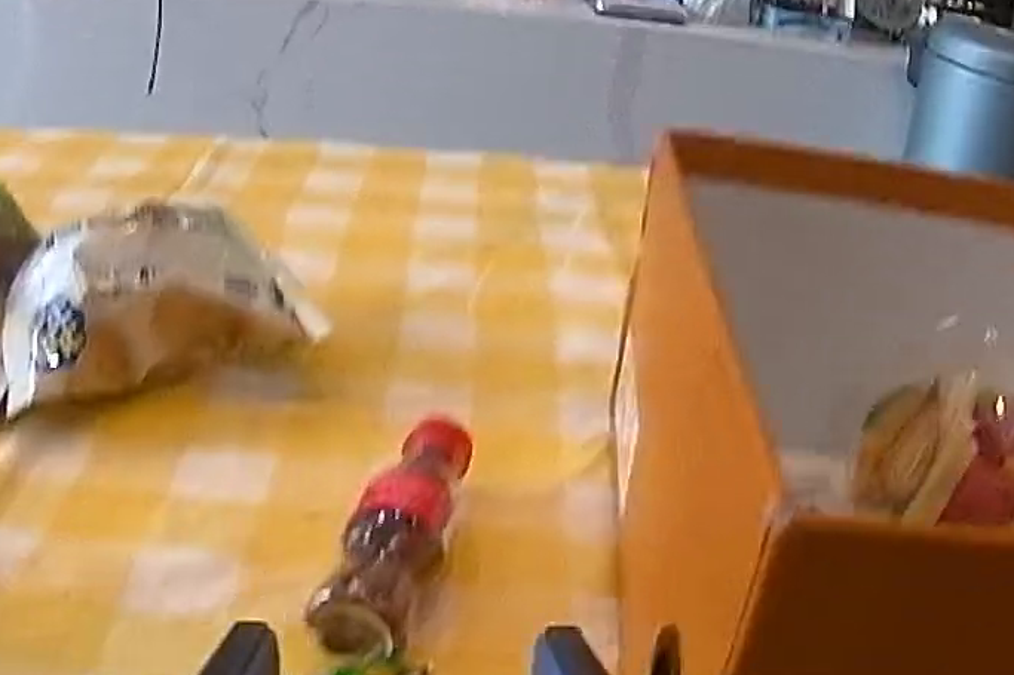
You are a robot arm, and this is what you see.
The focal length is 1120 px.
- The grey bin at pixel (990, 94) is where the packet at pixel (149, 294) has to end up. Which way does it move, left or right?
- Right
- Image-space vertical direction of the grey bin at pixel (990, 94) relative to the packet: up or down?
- Up
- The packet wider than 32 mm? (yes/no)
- Yes
